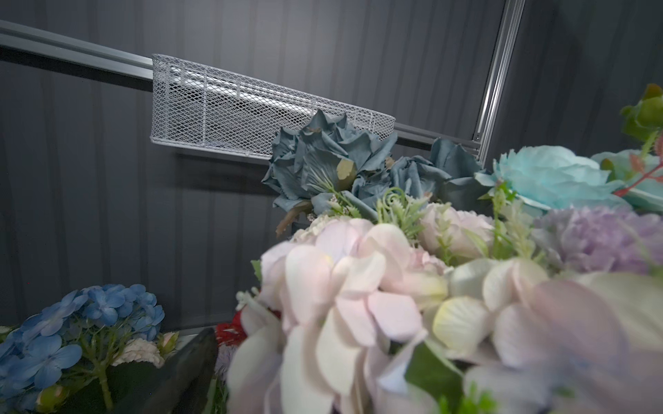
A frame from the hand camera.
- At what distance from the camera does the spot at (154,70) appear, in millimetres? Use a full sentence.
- The z-distance from the camera to the spot at (154,70) is 327 millimetres.
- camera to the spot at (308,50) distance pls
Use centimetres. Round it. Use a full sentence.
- The camera is separated from the spot at (308,50) by 45 centimetres.
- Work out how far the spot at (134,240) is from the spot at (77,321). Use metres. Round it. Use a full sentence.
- The vector from the spot at (134,240) to the spot at (77,321) has a length of 0.17 metres.
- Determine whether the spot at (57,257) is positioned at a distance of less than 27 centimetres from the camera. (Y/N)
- N
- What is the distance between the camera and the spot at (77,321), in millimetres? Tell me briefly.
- The spot at (77,321) sits 286 millimetres from the camera.
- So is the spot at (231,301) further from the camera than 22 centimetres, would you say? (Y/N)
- Y
